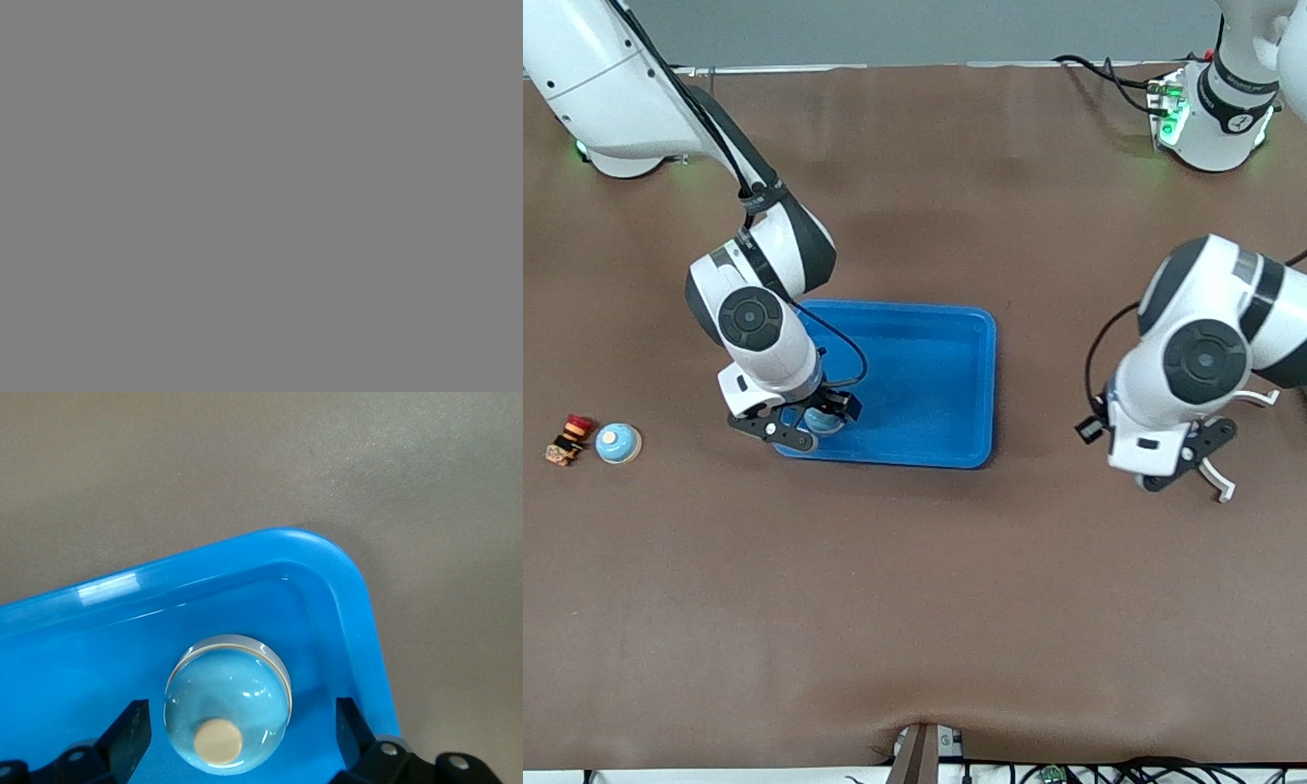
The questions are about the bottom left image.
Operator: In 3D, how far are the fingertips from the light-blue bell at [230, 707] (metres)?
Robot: approx. 0.035 metres
